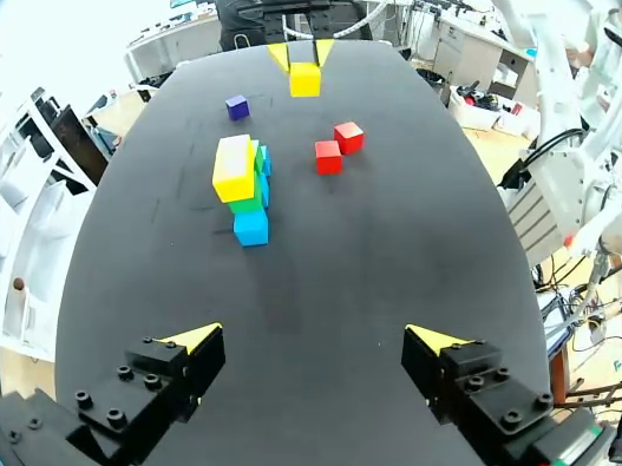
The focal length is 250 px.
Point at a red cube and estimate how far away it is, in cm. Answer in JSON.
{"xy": [328, 150], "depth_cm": 28.8}
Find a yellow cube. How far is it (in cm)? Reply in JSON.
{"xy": [234, 182], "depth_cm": 19.7}
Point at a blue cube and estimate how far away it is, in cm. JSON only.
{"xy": [249, 225], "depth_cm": 24.1}
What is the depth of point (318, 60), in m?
0.221
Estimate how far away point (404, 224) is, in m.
0.271
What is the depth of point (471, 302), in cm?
22.2
